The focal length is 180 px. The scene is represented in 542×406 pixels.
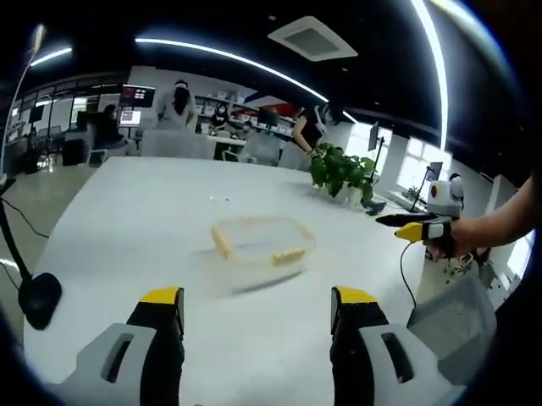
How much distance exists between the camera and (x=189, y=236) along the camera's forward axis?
342 millimetres

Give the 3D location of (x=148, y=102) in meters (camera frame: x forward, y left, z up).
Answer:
(2.172, 1.971, 1.718)

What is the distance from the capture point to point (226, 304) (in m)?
0.223

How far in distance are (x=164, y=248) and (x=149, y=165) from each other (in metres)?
0.618

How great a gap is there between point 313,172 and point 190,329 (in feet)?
2.725

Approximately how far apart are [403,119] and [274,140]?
394.8 cm

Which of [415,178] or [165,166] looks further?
[415,178]

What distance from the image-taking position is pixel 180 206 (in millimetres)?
445

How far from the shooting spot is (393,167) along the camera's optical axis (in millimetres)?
4604

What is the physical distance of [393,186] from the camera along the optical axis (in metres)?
4.611

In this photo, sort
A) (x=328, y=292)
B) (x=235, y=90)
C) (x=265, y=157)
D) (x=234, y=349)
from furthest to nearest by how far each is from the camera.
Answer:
1. (x=235, y=90)
2. (x=265, y=157)
3. (x=328, y=292)
4. (x=234, y=349)

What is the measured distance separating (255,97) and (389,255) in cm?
617.8

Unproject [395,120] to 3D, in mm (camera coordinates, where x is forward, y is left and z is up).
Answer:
(3745, -3708, 2431)

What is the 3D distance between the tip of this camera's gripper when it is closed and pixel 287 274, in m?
0.209

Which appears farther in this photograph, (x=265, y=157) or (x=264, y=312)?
(x=265, y=157)

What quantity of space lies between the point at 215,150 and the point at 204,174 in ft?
7.983

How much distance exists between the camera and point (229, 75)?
4.370 metres

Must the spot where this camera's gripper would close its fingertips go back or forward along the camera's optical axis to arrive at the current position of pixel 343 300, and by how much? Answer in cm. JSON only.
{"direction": "back", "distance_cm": 3.9}

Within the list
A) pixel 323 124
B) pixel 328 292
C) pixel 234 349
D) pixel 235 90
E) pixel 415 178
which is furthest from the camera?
pixel 235 90

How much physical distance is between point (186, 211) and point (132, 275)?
0.809ft

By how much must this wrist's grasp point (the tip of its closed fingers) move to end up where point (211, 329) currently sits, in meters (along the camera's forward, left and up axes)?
(0.053, 0.066, -0.105)

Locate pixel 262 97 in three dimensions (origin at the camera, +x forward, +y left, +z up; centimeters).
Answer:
(535.2, 13.5, 365.9)

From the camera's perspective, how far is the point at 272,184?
864mm

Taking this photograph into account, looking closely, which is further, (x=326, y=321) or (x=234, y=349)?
(x=326, y=321)

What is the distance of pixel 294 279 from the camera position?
305mm

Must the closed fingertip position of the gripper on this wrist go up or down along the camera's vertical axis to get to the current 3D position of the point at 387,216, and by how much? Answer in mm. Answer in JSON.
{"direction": "up", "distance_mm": 25}

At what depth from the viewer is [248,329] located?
0.192 meters
